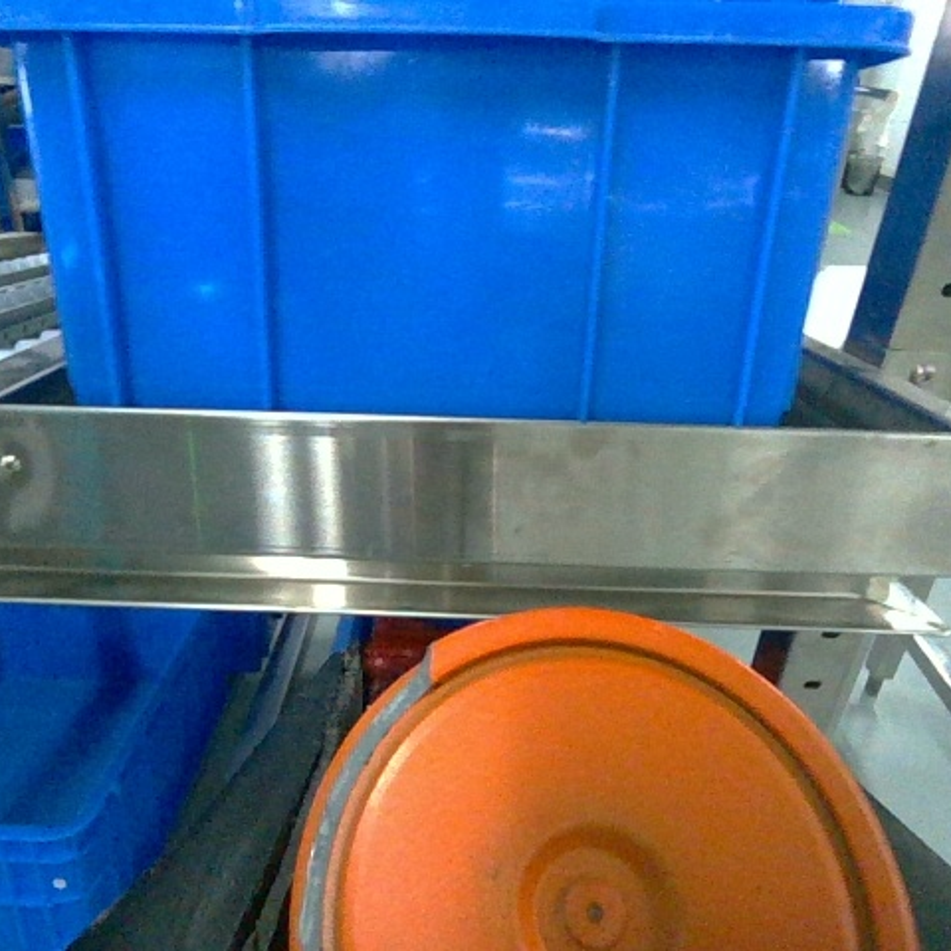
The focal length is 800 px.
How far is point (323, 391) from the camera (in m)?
0.341
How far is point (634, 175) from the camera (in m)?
0.302
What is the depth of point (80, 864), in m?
0.645
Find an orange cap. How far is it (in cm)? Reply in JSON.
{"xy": [601, 791], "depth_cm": 6.3}
